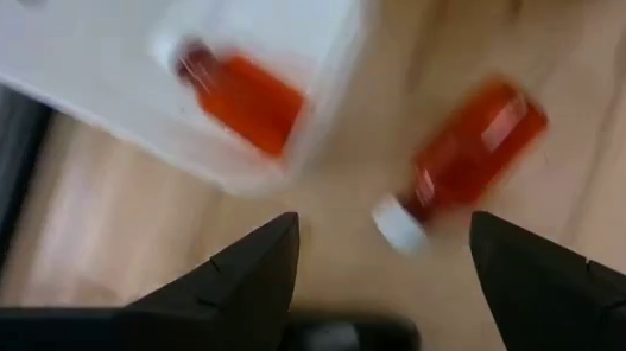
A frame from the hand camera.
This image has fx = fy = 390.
Q: Moving the red bottle at <488, 131> away from the photo's centre by pulling: which side is the puller on, left or right?
A: right
Q: As the camera sees it, are both 'the gripper isn't right of the red bottle at <488, 131>' and 'the red bottle at <488, 131> isn't left of the gripper' true?
A: yes
